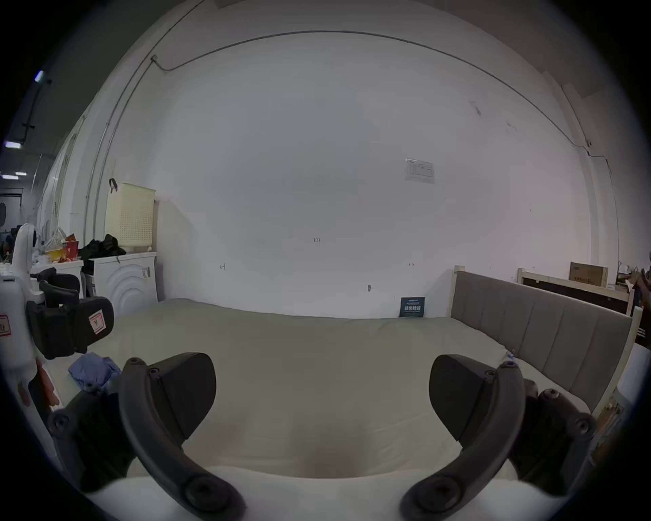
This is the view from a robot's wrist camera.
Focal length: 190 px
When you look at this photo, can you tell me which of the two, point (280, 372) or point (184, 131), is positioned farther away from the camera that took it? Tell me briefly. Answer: The more distant is point (184, 131).
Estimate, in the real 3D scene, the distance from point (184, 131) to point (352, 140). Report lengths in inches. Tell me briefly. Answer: Best guess: 55.6 inches.
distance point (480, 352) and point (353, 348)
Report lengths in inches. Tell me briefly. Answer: It's about 22.0 inches.
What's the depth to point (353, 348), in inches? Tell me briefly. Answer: I'd estimate 29.9 inches.
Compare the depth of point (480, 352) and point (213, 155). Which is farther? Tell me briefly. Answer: I think point (213, 155).
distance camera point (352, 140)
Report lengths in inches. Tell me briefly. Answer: I'd estimate 43.2 inches.
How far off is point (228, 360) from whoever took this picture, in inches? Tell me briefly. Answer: That's 22.9 inches.
